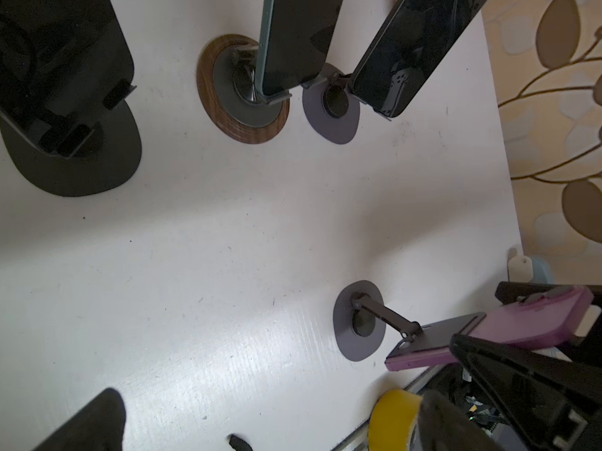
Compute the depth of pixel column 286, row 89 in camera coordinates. 23.2 cm
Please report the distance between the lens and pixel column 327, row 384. 30.5 cm
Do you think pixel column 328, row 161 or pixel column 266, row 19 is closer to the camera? pixel column 266, row 19
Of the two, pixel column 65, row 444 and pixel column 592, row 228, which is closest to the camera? pixel column 65, row 444
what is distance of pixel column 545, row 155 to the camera 59.2 cm
